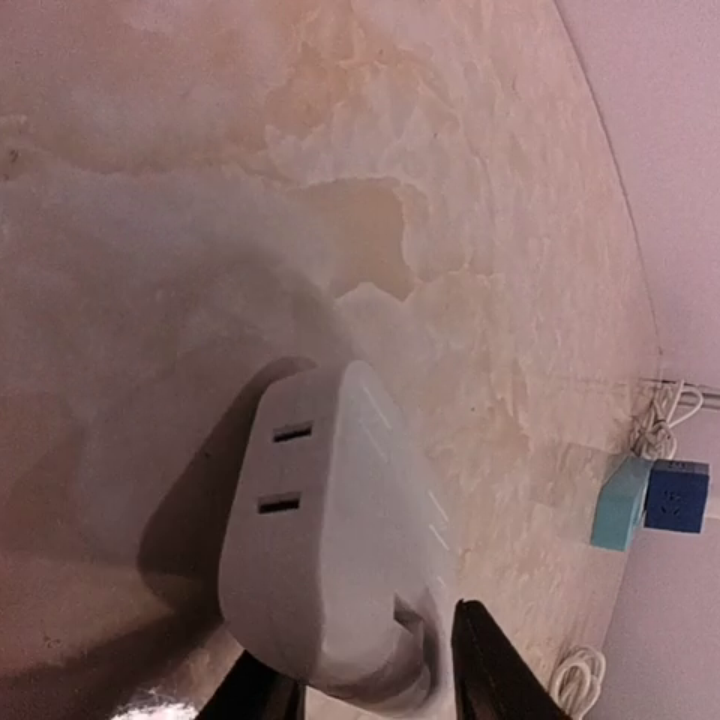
how should u move the fingers to reach the small white adapter (side, height, depth) -> Left: 0.006m / up: 0.034m / back: 0.015m.
